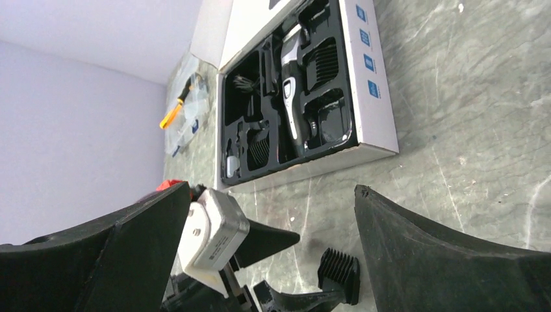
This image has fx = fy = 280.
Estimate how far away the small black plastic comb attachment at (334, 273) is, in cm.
31.3
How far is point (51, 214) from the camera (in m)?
0.705
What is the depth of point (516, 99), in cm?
20.6
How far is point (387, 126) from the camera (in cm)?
26.8
